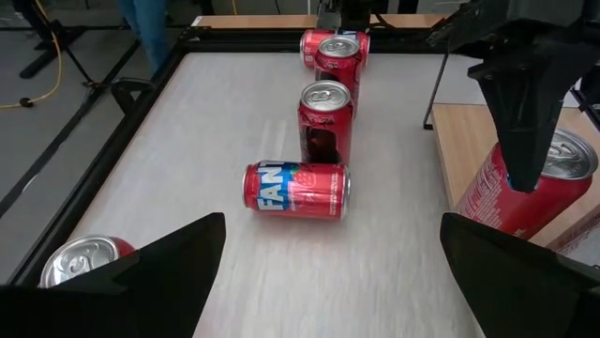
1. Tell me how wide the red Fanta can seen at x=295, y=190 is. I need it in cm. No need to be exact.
The width across the red Fanta can seen at x=295, y=190 works out to 6 centimetres.
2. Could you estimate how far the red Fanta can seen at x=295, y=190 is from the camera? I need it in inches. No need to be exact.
The camera sees the red Fanta can seen at x=295, y=190 at a depth of 13 inches.
